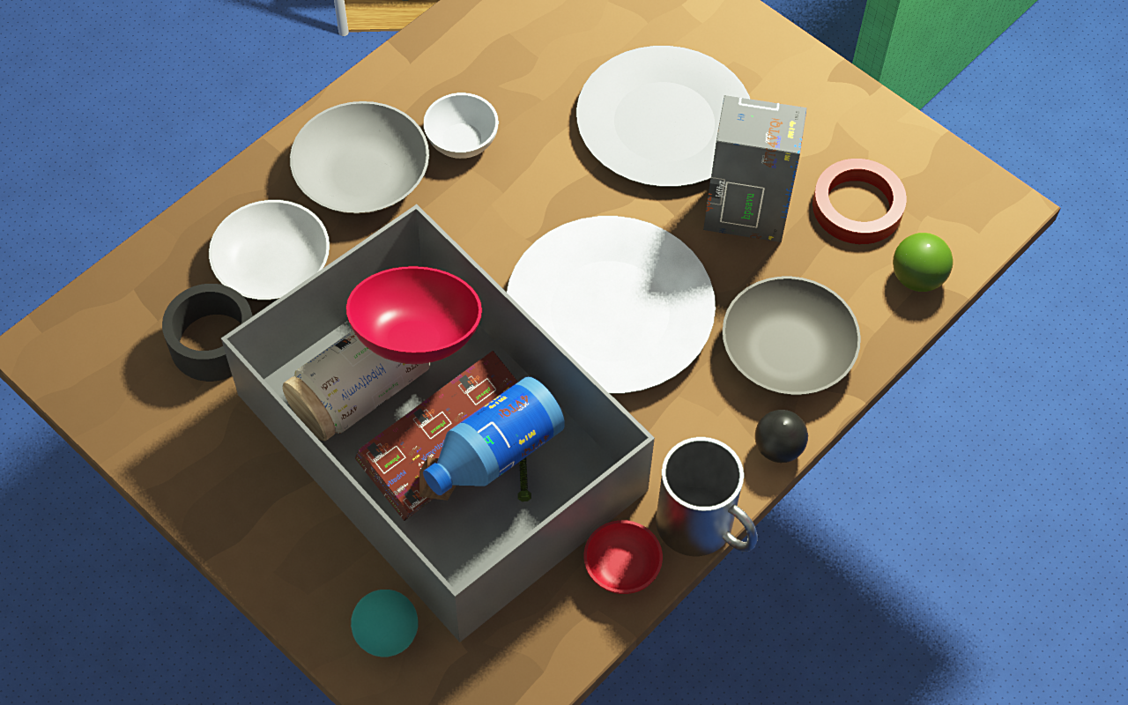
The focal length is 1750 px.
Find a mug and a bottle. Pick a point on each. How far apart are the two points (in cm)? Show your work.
Mug: at (701, 486), depth: about 185.8 cm
Bottle: at (496, 437), depth: about 175.0 cm
Gap across the image: about 22.1 cm
Depth gap = 185.8 - 175.0 = 10.8 cm
Straight-line distance = sqrt(gap across the image^2 + depth gap^2) = sqrt(22.1^2 + 10.8^2) = 24.6 cm
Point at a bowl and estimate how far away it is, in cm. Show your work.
Location: (413, 314)
Edges: (347, 315), (480, 315)
Apparent size = 480 - 347 = 133 px
Real size: about 13.9 cm
Distance from the camera = focal length * real size / apparent size = 1750 * 13.9 / 133 = 182.9 cm
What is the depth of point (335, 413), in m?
1.832
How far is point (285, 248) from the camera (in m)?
2.011
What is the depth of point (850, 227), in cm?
201.2
